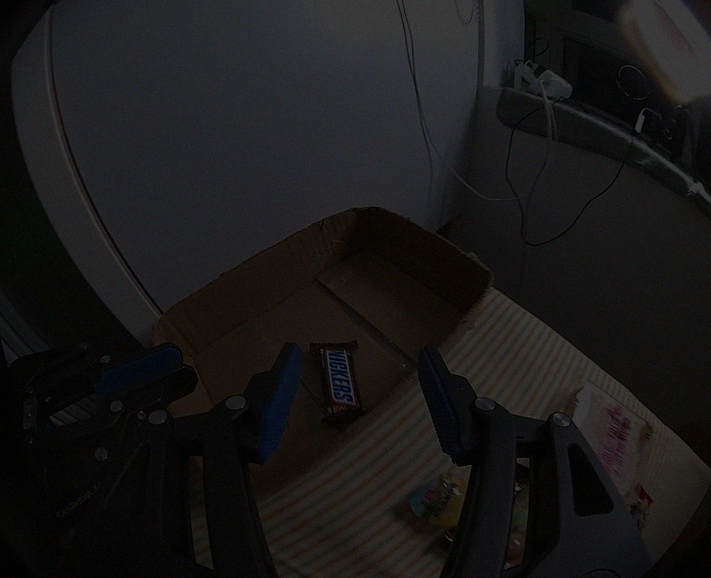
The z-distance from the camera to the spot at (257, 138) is 22.4 cm.
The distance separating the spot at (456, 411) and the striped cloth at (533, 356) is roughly 20.2 cm.
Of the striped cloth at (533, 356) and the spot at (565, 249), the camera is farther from the spot at (565, 249).
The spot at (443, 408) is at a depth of 7.9 cm.
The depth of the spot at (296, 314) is 26.7 cm.
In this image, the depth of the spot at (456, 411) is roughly 7.2 cm.
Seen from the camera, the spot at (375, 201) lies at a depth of 39.2 cm.
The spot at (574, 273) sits 44.5 cm from the camera.
